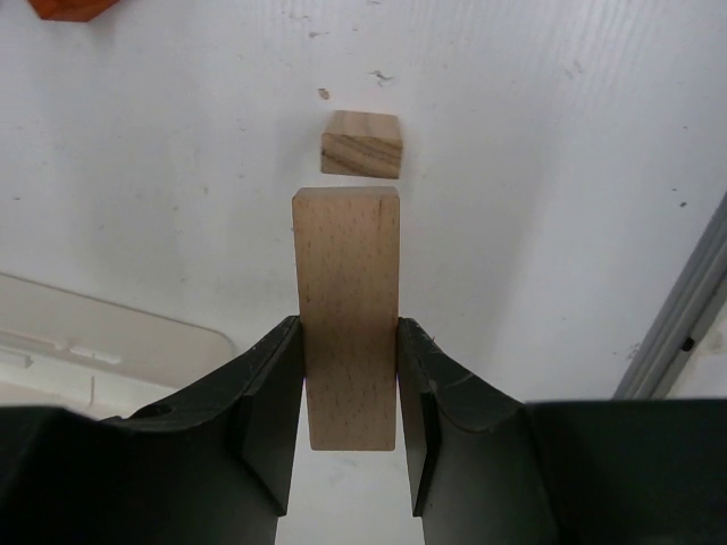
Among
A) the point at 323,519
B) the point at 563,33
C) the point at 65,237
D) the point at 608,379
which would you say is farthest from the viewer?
the point at 323,519

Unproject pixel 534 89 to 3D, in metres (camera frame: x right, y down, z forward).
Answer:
(0.077, -0.087, 0.203)

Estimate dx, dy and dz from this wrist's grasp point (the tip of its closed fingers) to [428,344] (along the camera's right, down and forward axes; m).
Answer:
(0.022, 0.001, -0.034)

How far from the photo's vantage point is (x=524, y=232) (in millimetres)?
236

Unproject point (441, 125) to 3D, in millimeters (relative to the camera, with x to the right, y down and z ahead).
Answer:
(36, -73, 211)

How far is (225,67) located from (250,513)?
0.189 metres

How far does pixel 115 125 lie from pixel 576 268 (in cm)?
25.1

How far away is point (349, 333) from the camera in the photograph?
0.453 ft

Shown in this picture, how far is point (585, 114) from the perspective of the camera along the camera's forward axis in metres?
0.207

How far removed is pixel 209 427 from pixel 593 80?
21.7 centimetres

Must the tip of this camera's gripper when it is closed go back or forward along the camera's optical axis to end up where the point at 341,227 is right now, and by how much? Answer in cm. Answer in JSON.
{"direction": "back", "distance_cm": 2.4}

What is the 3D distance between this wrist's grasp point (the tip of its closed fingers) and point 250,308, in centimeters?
13.0

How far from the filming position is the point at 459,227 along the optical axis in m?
0.236

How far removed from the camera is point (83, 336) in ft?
0.754

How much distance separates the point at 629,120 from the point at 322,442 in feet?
0.655

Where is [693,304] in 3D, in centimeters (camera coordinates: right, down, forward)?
(19.0, 1.5, 25.5)

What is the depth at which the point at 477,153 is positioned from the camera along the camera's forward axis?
217 mm

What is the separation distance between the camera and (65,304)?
24.9 centimetres

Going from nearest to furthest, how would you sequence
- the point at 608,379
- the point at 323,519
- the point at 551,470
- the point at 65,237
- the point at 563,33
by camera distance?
1. the point at 551,470
2. the point at 563,33
3. the point at 65,237
4. the point at 608,379
5. the point at 323,519

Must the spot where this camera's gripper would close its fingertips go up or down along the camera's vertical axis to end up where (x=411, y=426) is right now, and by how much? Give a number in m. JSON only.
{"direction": "down", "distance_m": 0.017}

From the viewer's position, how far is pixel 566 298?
255 millimetres

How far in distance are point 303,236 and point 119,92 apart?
14.8cm

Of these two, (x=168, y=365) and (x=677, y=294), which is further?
(x=677, y=294)

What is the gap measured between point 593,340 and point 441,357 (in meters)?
0.204

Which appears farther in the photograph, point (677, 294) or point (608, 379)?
point (608, 379)

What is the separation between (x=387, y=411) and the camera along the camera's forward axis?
148mm

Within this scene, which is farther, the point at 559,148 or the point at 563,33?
the point at 559,148
